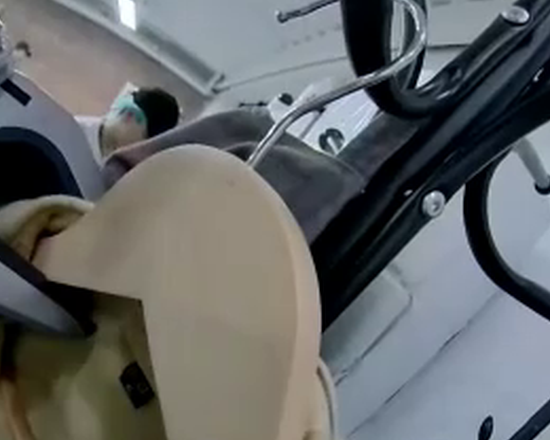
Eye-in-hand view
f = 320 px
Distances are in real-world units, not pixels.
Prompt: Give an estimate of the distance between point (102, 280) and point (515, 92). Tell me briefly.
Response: Roughly 18.2 cm.

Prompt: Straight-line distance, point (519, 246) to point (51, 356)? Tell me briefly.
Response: About 74.5 cm.

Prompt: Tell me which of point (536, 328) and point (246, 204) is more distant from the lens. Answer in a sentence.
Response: That would be point (536, 328).

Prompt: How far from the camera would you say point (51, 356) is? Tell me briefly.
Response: 11.8 cm from the camera.

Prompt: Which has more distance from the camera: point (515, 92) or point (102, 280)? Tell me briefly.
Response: Point (515, 92).

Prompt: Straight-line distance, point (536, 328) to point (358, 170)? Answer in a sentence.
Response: I get 65.4 cm.

